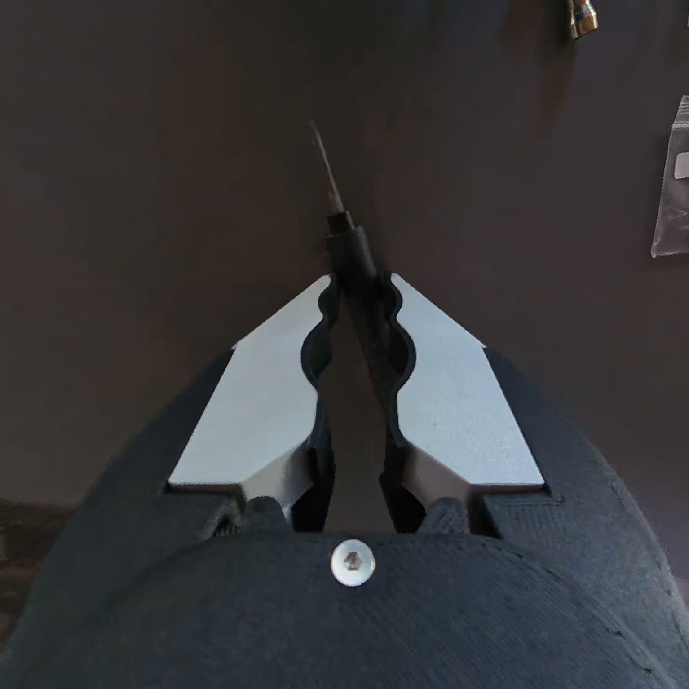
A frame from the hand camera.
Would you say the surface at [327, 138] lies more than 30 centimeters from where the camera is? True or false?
False.
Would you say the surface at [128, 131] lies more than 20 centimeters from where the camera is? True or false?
False.
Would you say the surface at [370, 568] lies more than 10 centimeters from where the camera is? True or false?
False.
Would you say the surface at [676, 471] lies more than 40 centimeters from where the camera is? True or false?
False.
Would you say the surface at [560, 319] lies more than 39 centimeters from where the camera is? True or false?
False.
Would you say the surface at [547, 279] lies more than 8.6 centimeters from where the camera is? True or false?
True.
